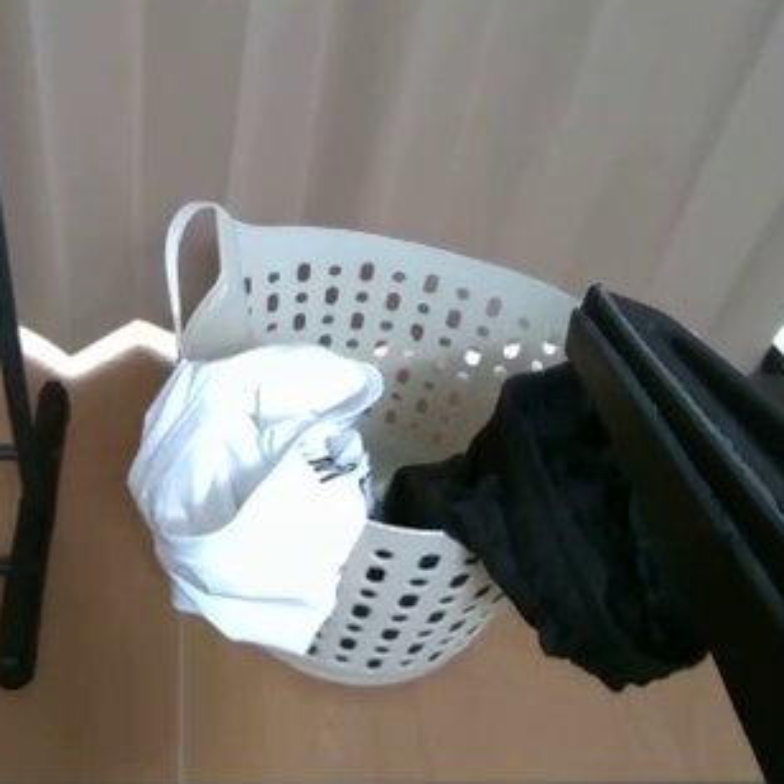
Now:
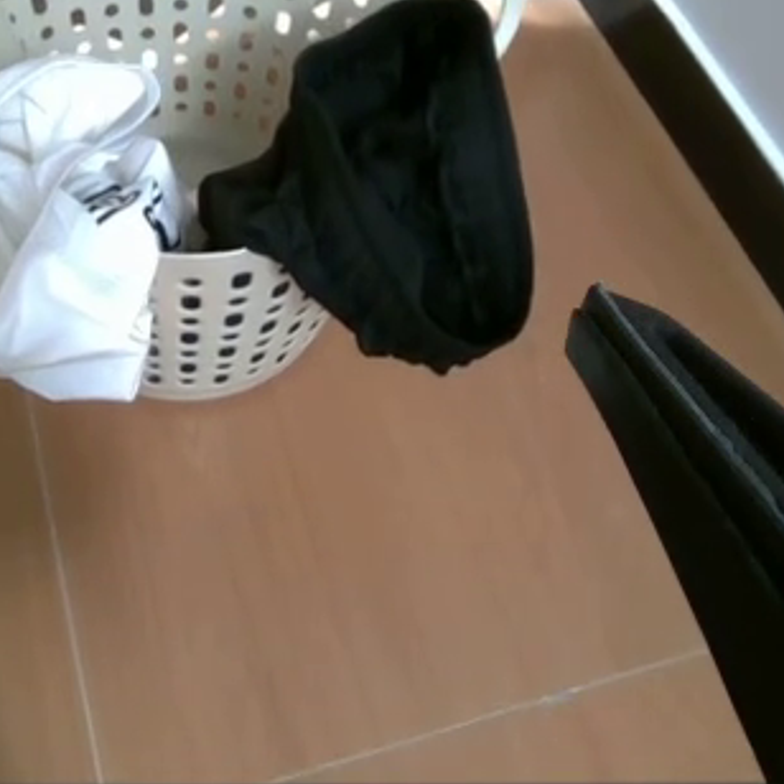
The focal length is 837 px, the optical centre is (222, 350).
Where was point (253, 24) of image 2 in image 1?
[445, 352]
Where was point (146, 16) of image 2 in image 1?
[355, 330]
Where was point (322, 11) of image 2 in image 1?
[510, 351]
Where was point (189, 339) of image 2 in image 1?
[360, 612]
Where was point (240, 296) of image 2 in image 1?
[422, 578]
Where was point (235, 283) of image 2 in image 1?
[422, 564]
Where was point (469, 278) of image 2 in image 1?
[651, 600]
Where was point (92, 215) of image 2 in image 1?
[317, 474]
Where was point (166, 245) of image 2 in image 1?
[370, 515]
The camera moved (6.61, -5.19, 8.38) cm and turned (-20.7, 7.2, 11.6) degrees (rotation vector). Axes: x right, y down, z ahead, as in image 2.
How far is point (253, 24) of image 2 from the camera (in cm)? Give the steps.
Same point in image 1: (445, 352)
Lens distortion: small
With the camera's turn undone = (445, 352) rotated by (20.7, -7.2, -11.6) degrees = (311, 4)
Disparity in x = 311 - 253 = 58 px
Pixels from centre = 311 - 222 = 89 px
Depth = (focal length * move right - pixels from centre * move ahead) / disparity = (837 * 6.61 - 89 * 8.38) / 58 = (5532.57 - 745.82) / 58 = 4786.75 / 58 = 82.5 cm
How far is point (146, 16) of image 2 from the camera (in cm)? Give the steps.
Same point in image 1: (355, 330)
Lens distortion: small
With the camera's turn undone = (355, 330) rotated by (20.7, -7.2, -11.6) degrees = (215, -4)
Disparity in x = 215 - 146 = 69 px
Pixels from centre = 215 - 222 = -7 px
Depth = (focal length * move right - pixels from centre * move ahead) / disparity = (837 * 6.61 - (-7) * 8.38) / 69 = (5532.57 - (-58.66)) / 69 = 5591.23 / 69 = 81.0 cm
